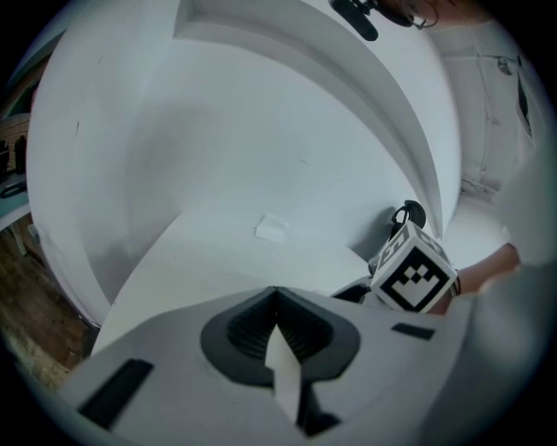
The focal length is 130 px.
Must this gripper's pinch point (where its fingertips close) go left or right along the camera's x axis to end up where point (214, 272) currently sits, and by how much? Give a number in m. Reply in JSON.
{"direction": "left", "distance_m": 0.131}

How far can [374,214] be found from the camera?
2.212ft

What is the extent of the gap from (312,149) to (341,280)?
445 millimetres

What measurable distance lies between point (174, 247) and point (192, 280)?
0.312 feet

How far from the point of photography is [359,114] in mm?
396

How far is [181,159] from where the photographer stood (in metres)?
0.303

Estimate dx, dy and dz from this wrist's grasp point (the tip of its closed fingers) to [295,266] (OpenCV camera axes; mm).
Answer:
(40, 69, 243)

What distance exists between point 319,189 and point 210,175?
385 mm

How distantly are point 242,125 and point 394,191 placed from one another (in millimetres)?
916

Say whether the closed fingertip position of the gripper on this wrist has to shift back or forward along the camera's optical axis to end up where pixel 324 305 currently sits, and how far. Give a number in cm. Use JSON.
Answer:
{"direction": "back", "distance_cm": 3.8}

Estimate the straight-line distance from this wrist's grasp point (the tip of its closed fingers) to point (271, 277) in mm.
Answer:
189

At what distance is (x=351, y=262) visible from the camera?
50.9 cm

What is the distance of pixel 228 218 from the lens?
0.423m

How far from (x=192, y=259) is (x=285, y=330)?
231 mm

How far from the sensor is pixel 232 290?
0.211 meters

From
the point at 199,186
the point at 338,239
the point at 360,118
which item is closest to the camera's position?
the point at 199,186

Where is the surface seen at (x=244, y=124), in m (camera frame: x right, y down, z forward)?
(-0.095, -0.284, 0.318)

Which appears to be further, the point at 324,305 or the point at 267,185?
the point at 267,185

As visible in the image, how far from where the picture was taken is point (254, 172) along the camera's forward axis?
0.387 metres

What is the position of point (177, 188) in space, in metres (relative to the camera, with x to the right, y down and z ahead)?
(-0.303, -0.104, 0.331)

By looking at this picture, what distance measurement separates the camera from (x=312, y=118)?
36.2 cm

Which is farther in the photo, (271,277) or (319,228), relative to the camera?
(319,228)

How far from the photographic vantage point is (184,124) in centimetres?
26.4

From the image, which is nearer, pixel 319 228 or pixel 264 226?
pixel 264 226

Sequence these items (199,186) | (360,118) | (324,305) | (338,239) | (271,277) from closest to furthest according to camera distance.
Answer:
(324,305), (271,277), (199,186), (360,118), (338,239)

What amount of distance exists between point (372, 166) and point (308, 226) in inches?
17.31

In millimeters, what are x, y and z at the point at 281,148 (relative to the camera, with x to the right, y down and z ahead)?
(11, -235, 380)
